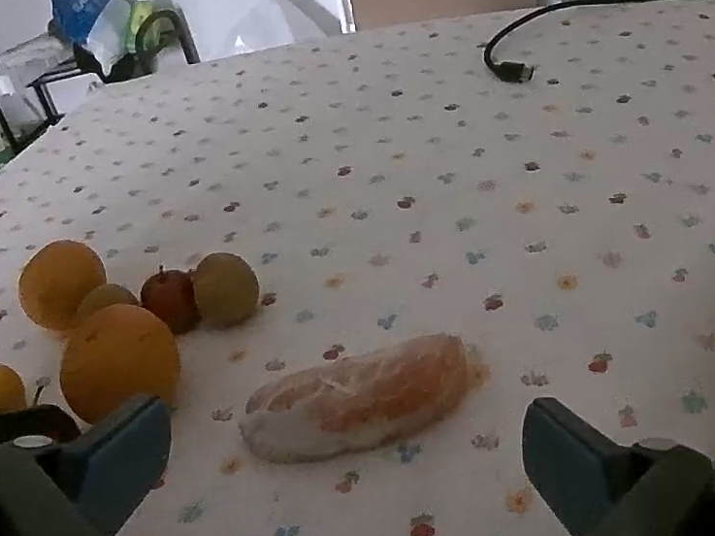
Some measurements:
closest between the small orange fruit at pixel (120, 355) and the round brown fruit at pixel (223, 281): The small orange fruit.
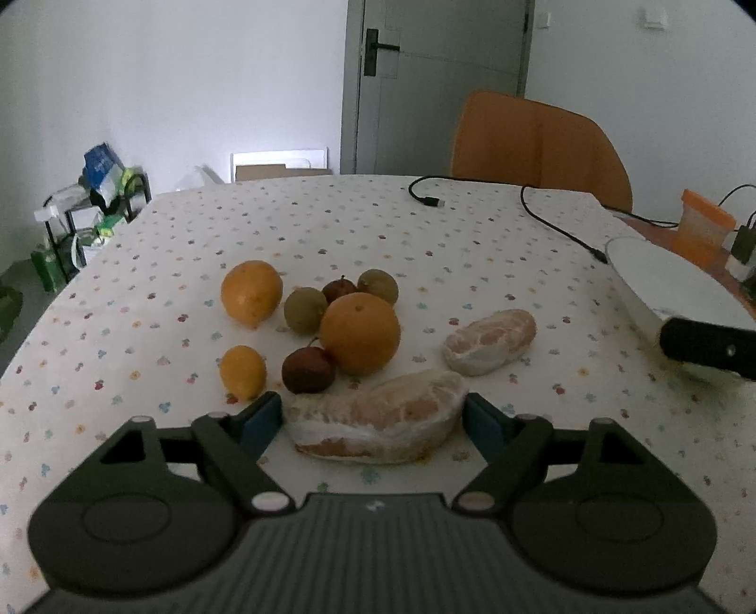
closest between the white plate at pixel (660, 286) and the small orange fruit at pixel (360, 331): The small orange fruit.
